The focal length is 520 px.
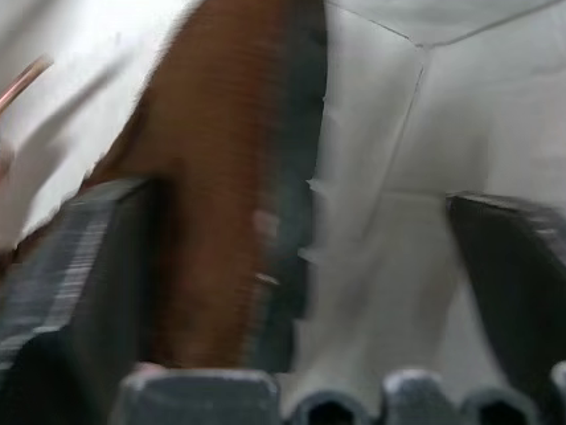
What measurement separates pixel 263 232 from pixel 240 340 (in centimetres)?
1.8

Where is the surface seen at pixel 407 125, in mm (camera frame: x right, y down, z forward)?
(40, -28, 169)

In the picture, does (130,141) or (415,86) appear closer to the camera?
(130,141)

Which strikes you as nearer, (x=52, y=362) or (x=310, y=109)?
(x=52, y=362)

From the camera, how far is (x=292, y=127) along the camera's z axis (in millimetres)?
91

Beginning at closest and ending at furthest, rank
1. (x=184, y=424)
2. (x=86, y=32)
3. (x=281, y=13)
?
(x=184, y=424) → (x=281, y=13) → (x=86, y=32)

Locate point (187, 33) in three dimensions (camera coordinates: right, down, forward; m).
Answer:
(-0.020, -0.036, 0.104)

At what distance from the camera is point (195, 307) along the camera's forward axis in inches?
3.56

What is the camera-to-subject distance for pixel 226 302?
0.088 meters

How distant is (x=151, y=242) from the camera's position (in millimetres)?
98

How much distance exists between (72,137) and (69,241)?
0.098 meters

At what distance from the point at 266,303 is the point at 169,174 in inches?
1.29

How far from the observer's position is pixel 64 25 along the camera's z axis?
15.9cm

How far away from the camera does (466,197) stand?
97 millimetres

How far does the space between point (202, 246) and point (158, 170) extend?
2.1 cm

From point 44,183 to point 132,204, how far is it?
0.081 m

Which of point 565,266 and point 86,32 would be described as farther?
point 86,32

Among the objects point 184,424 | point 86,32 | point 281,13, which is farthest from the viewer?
point 86,32

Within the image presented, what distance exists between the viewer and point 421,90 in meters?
0.168

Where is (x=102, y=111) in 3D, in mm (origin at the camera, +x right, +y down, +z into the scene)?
(-56, -31, 161)

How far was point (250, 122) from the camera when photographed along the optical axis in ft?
0.299

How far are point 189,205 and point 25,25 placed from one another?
0.104 metres

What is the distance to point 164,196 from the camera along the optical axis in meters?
0.101
